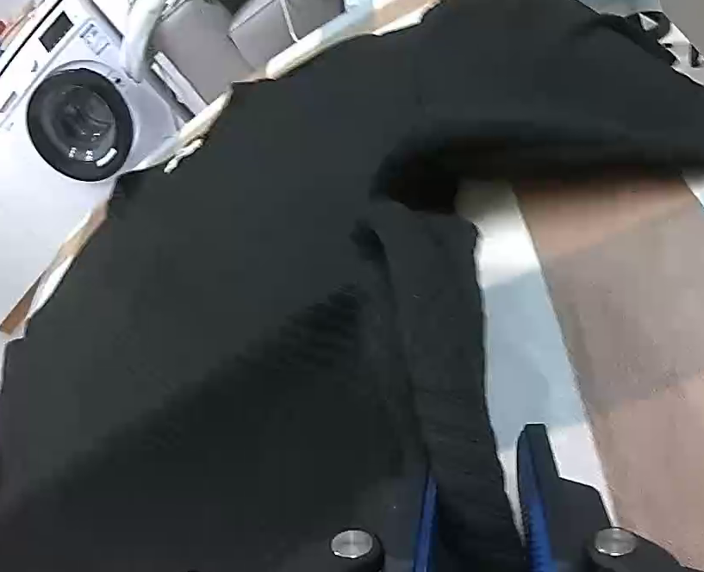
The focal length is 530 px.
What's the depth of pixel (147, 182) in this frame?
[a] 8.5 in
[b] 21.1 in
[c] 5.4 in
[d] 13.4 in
[b]
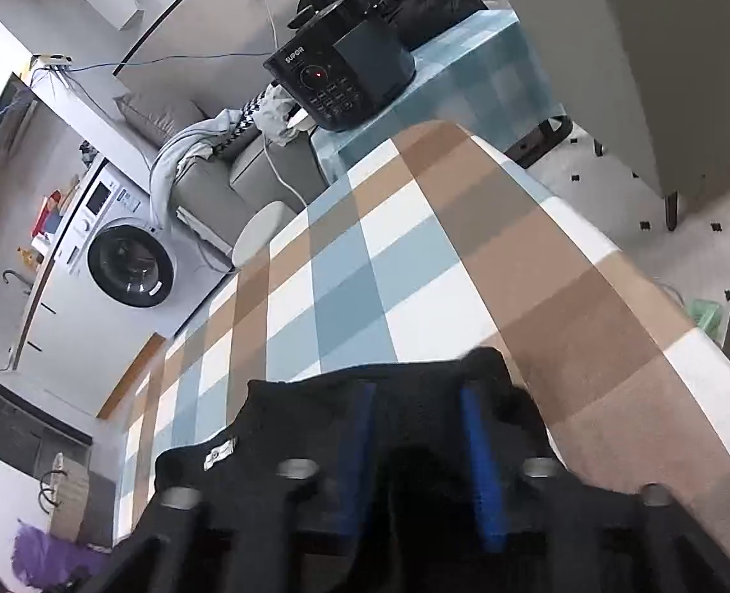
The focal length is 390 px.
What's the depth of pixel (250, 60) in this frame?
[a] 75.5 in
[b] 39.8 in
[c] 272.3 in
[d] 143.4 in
[a]
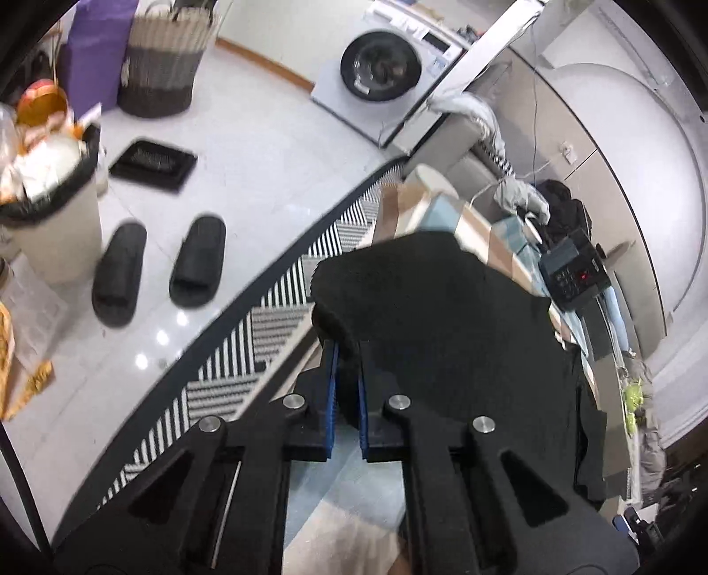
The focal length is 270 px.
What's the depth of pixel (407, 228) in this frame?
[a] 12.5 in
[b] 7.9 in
[a]
